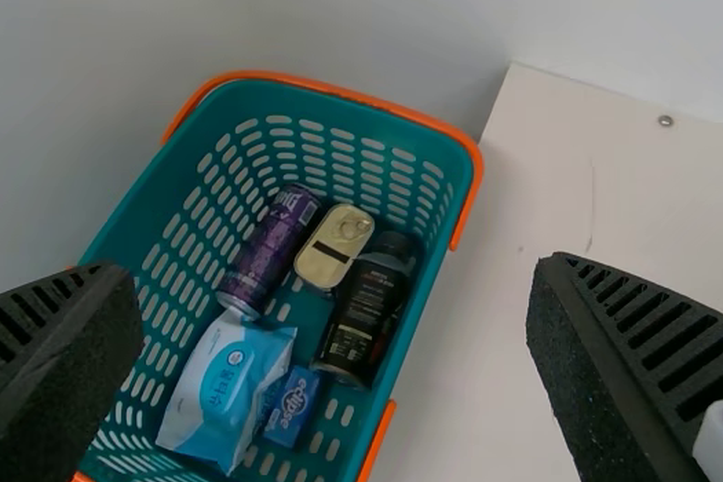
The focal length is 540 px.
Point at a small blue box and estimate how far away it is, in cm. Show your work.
Pixel: (294, 405)
Edge pixels: (275, 442), (310, 371)
Span in pixels = sqrt((310 - 275)**2 + (442 - 371)**2) = 79 px
Real span ~ 7.4 cm
Distance from the camera = focal length * real span / span in pixels = 540 * 7.4 / 79 = 50.6 cm
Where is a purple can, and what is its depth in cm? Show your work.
Pixel: (263, 260)
Edge pixels: (234, 307), (308, 189)
Span in pixels = sqrt((308 - 234)**2 + (307 - 189)**2) = 139 px
Real span ~ 15.3 cm
Distance from the camera = focal length * real span / span in pixels = 540 * 15.3 / 139 = 59.4 cm
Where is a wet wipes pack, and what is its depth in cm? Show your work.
Pixel: (214, 415)
Edge pixels: (193, 456), (255, 328)
Span in pixels = sqrt((255 - 193)**2 + (456 - 328)**2) = 142 px
Real span ~ 13.1 cm
Distance from the camera = focal length * real span / span in pixels = 540 * 13.1 / 142 = 49.8 cm
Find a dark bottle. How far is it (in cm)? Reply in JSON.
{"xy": [373, 291], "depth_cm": 53.9}
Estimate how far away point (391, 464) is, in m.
0.399
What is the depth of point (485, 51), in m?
0.594
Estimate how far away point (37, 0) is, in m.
0.415
